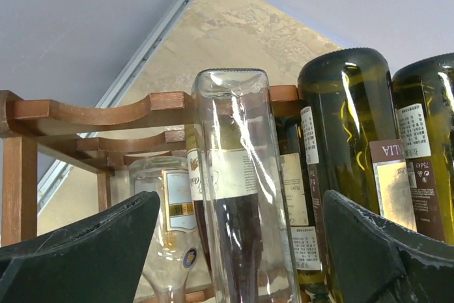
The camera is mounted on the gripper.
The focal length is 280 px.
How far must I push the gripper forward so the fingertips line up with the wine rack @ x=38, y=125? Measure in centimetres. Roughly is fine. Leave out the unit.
7
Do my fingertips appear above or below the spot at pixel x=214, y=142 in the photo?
below
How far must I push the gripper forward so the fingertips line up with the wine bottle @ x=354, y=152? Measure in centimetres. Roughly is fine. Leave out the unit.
5
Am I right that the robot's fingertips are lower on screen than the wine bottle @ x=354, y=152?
yes
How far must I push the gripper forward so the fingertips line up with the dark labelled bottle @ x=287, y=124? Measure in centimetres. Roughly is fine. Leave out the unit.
15
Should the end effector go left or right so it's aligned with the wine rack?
left
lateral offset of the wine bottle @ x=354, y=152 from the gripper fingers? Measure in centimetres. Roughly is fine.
right: 8
